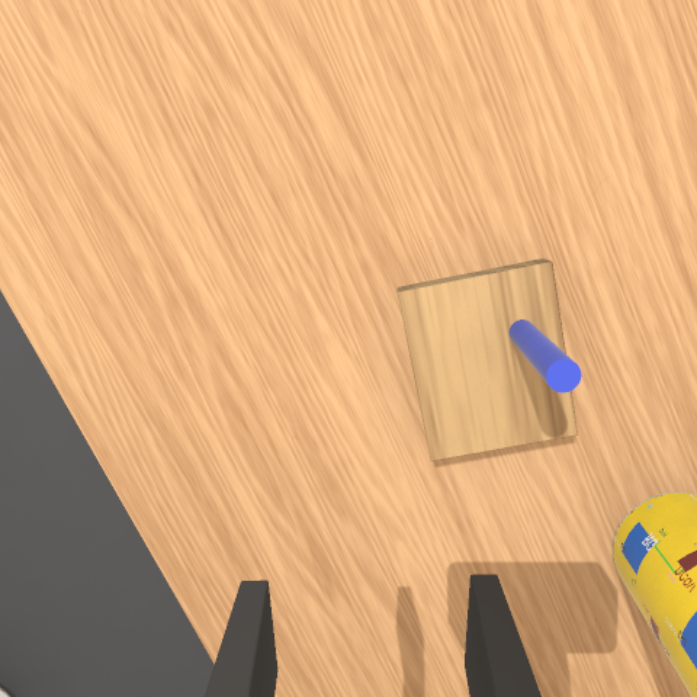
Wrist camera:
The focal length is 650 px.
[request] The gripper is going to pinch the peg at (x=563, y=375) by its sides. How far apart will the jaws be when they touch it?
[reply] 1.0 cm
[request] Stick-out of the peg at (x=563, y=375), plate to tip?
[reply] 6.7 cm
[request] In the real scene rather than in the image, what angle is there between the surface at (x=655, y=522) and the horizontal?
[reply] 90°
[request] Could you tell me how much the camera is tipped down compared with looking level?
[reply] 77°
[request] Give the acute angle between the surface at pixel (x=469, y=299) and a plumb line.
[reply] 90°
